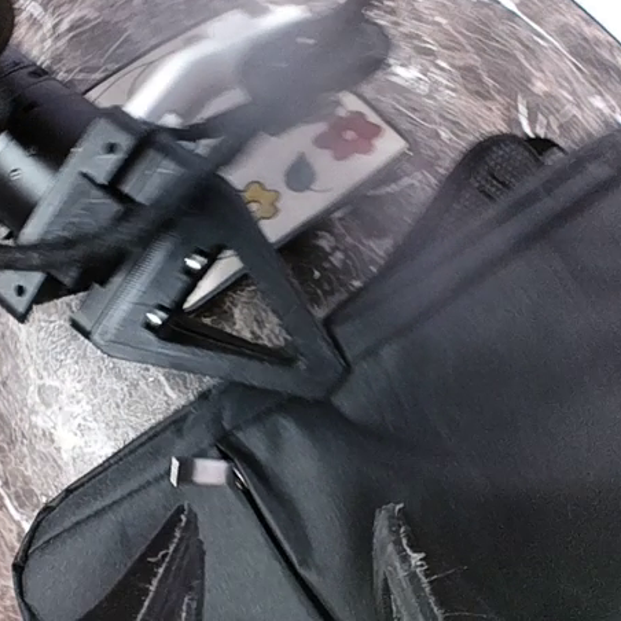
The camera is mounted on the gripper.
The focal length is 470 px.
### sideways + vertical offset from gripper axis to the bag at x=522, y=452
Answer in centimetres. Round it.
Right by 8 centimeters; down by 3 centimeters

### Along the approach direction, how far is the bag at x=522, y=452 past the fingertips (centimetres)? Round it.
Approximately 5 centimeters

